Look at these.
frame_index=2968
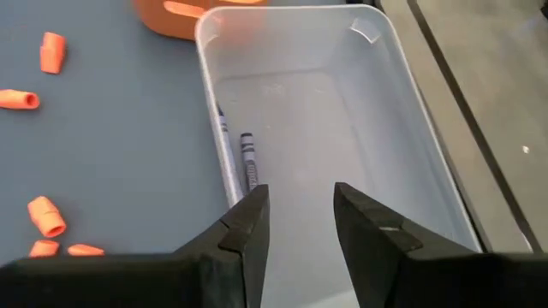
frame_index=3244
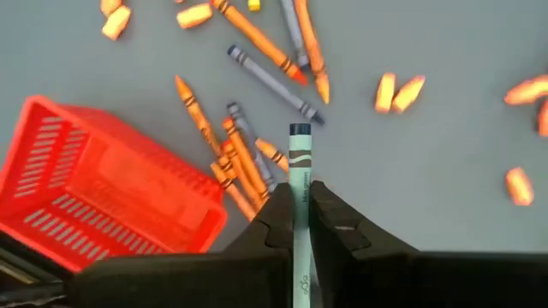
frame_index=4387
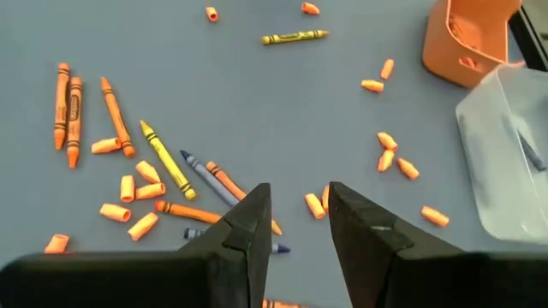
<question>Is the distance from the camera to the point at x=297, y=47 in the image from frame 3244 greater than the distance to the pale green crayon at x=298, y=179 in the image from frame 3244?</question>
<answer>Yes.</answer>
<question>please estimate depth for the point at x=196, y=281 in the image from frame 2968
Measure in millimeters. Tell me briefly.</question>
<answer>Around 37 mm.</answer>
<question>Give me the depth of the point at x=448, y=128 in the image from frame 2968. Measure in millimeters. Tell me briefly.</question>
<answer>About 1351 mm.</answer>
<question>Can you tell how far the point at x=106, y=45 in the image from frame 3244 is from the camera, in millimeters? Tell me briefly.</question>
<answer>220 mm from the camera.</answer>
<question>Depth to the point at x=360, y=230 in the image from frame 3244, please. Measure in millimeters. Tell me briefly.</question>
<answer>Somewhere near 68 mm.</answer>
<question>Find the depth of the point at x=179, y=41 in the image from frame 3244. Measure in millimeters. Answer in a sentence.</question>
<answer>I'd say 213 mm.</answer>
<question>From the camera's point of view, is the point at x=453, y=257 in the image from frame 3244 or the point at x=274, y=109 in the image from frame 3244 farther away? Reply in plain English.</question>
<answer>The point at x=274, y=109 in the image from frame 3244, by depth.</answer>
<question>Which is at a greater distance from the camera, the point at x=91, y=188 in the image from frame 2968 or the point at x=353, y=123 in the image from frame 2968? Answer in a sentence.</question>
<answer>It would be the point at x=353, y=123 in the image from frame 2968.</answer>
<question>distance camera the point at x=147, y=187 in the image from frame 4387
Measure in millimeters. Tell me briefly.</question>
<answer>Looks like 239 mm.</answer>
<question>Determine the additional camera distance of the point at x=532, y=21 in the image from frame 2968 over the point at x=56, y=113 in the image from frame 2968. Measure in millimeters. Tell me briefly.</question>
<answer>1605 mm more distance.</answer>
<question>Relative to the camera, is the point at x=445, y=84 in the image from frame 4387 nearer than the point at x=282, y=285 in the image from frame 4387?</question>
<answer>No.</answer>
